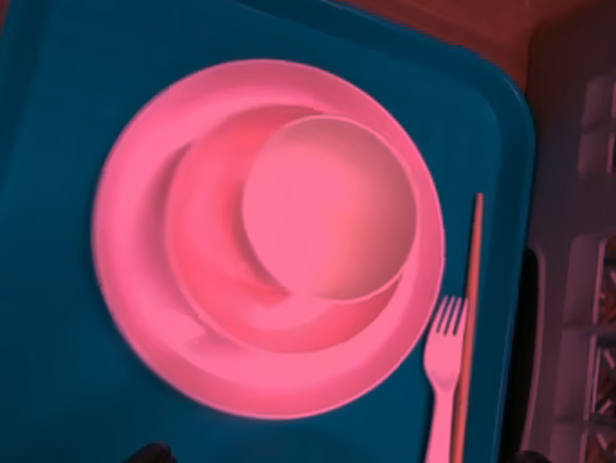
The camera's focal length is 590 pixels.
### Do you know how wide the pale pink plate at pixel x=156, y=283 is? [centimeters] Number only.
18.7

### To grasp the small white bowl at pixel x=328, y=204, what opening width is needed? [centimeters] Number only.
7.5

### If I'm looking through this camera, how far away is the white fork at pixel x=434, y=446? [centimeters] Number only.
34.2

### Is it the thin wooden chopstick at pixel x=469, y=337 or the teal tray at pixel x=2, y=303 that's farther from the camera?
thin wooden chopstick

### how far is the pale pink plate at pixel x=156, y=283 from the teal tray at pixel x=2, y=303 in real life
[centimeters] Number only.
7.0

